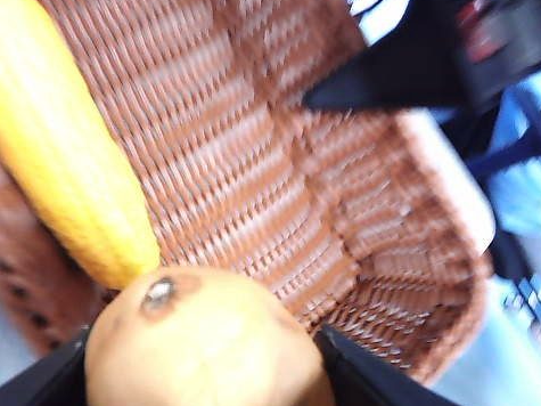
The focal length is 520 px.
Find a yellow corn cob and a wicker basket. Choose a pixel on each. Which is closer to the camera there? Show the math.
Yellow corn cob: at (6, 55), depth ≈ 23.4 cm
Wicker basket: at (390, 281), depth ≈ 31.2 cm
Compare the depths: 23.4 < 31.2
Closer to the camera: yellow corn cob
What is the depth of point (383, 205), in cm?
29.9
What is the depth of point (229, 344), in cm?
10.0
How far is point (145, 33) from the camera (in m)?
0.282
